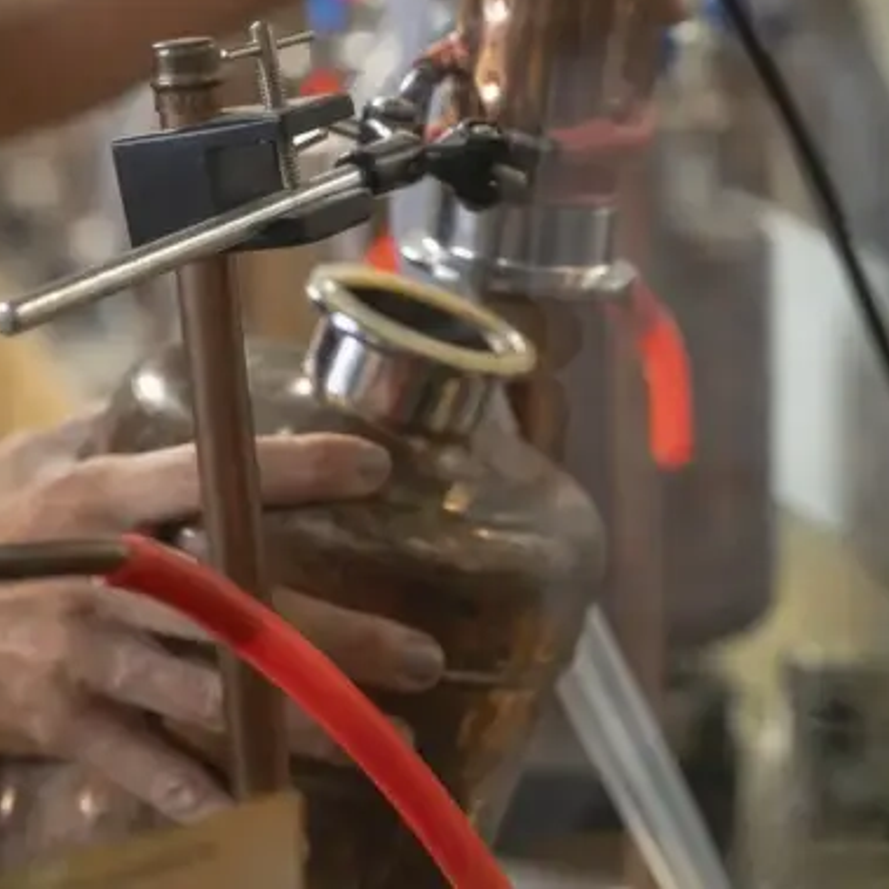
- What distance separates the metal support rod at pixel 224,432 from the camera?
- Roughly 823 millimeters from the viewpoint.
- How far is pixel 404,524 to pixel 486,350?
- I'd say 53 millimeters.
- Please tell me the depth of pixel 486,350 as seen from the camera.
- Depth: 858 millimeters.
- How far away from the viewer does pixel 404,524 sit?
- Around 844 millimeters.
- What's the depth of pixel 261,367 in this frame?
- The depth is 847 millimeters.
